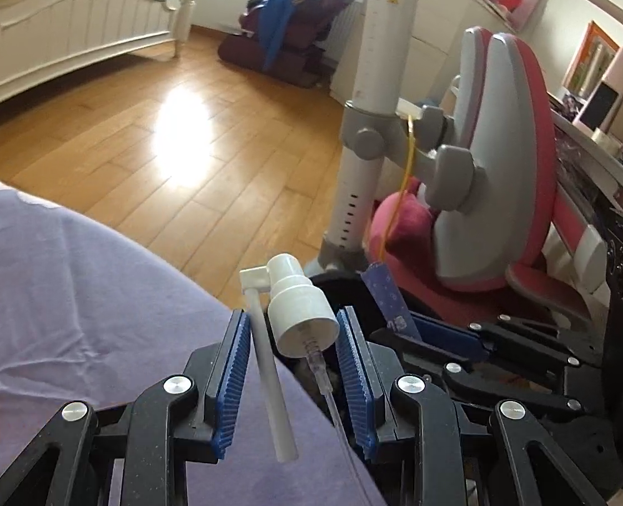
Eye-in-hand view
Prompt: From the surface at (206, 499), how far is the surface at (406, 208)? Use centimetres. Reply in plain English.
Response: Measured point to point, the surface at (206, 499) and the surface at (406, 208) are 57.8 centimetres apart.

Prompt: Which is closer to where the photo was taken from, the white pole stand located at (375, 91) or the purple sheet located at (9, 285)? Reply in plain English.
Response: Measured from the camera, the closer of the white pole stand located at (375, 91) and the purple sheet located at (9, 285) is the purple sheet.

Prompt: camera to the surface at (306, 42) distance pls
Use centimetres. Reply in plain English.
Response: From the viewpoint of this photo, the surface at (306, 42) is 217.8 centimetres away.

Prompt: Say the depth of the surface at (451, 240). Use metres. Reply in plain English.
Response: The estimated depth of the surface at (451, 240) from the camera is 0.522 metres.

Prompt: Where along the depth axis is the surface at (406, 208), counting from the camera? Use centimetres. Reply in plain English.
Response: The depth of the surface at (406, 208) is 61.7 centimetres.

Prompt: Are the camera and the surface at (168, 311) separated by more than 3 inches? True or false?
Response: true

